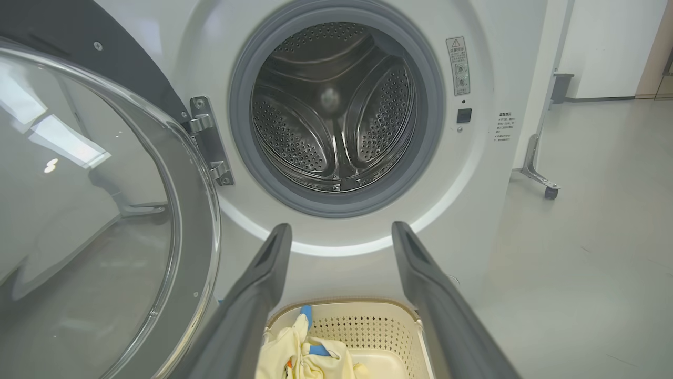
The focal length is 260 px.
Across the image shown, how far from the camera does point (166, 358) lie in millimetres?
232

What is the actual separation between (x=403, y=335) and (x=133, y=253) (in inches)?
17.88

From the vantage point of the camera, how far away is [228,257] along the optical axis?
480 mm

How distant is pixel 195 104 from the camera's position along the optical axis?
1.201 feet

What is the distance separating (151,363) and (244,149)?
0.964 ft

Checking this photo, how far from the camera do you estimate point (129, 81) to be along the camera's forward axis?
0.819 ft

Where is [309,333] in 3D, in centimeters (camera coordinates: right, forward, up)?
(-5.8, 52.9, -26.1)

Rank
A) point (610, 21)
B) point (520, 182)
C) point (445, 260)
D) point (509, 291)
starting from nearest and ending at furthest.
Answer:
point (445, 260) → point (509, 291) → point (520, 182) → point (610, 21)

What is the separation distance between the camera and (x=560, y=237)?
2.735 ft

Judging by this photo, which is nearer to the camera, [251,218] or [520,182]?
[251,218]

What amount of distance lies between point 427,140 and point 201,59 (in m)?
0.355

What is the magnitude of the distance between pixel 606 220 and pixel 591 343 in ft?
2.029

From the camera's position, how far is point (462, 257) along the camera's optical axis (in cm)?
52.7

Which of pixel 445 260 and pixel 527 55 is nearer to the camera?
pixel 527 55

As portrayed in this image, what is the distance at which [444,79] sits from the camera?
376mm

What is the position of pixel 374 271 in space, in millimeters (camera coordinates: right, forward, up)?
(75, 525, -131)

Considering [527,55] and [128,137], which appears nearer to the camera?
[128,137]

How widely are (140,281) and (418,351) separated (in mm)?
422

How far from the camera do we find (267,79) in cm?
37.5

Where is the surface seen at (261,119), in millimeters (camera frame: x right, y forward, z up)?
(-120, 404, 138)

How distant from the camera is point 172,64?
0.336 m

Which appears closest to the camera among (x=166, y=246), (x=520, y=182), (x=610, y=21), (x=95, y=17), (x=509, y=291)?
(x=95, y=17)

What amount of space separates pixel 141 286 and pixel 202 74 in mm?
286
